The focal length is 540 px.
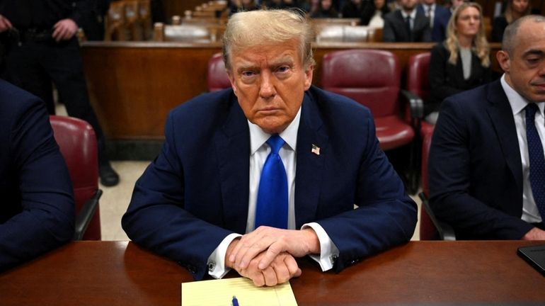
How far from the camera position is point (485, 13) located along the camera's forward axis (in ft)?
35.9

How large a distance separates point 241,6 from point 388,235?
86 cm

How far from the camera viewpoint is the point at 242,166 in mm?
1559

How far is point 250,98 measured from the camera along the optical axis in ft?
4.69

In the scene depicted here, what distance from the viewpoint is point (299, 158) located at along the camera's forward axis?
1550 mm

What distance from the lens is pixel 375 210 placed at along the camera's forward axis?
1.48m

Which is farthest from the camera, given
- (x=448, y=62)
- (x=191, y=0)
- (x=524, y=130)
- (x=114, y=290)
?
(x=191, y=0)

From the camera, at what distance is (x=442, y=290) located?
1.19 meters

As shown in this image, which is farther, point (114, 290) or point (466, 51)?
point (466, 51)

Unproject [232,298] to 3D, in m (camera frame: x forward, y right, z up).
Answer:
(1.17, -0.09, -0.31)

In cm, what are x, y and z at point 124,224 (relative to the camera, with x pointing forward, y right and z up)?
(149, -41, -20)

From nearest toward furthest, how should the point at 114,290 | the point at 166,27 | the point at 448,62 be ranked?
the point at 114,290, the point at 448,62, the point at 166,27

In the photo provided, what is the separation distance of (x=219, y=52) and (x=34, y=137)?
2689 millimetres

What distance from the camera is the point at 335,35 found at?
5.45m

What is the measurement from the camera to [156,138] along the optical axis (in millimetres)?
4406

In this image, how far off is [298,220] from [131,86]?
3.04 m

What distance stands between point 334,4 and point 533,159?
8150 millimetres

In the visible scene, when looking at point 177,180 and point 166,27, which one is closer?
point 177,180

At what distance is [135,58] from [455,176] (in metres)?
2.92

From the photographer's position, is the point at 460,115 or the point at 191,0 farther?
the point at 191,0

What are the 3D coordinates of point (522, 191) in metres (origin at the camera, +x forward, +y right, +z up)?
(1.97, 0.92, -0.14)

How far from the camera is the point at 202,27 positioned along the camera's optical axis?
531 cm

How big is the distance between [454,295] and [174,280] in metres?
0.63
